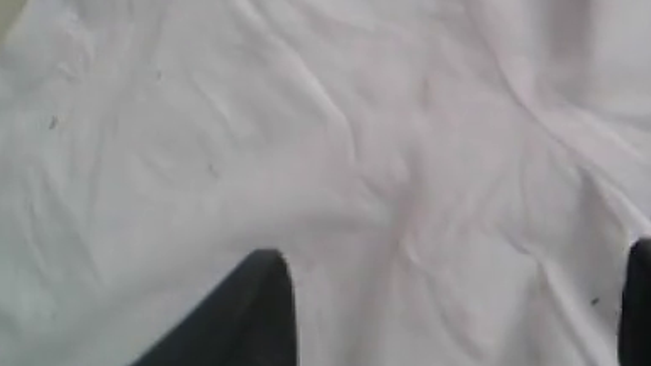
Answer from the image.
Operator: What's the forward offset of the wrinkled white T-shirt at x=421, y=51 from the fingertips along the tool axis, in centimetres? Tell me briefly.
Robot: 13.4 centimetres.
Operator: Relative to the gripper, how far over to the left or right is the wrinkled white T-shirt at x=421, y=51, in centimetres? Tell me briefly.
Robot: 0.9 centimetres to the left or so.
